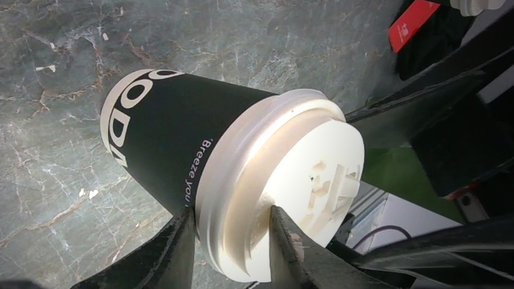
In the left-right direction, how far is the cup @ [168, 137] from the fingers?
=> 1.0 inches to the left
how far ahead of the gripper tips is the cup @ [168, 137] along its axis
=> 1.1 inches
